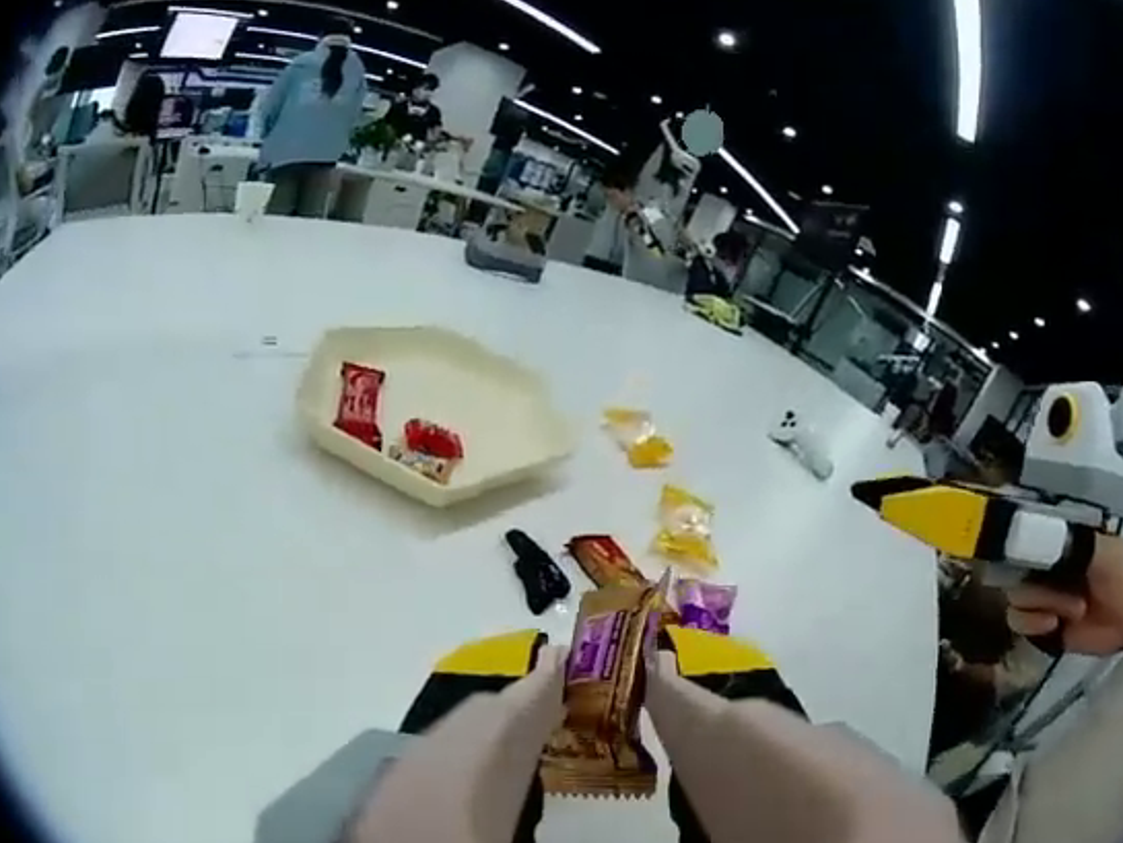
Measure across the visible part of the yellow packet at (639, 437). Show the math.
True size ≈ 6.8 cm
Edge pixels: (620, 409), (658, 466)
Size in the image = √((658 − 620)² + (466 − 409)²) = 69 px
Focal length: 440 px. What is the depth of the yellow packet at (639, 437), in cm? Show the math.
Distance from the camera = focal length × true size / size in the image = 440 × 6.8 / 69 = 43.4 cm
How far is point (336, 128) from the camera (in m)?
1.313
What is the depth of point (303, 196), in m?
1.504
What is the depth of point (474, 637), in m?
0.187
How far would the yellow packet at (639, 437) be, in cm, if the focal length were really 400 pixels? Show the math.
Distance from the camera = focal length × true size / size in the image = 400 × 6.8 / 69 = 39.4 cm
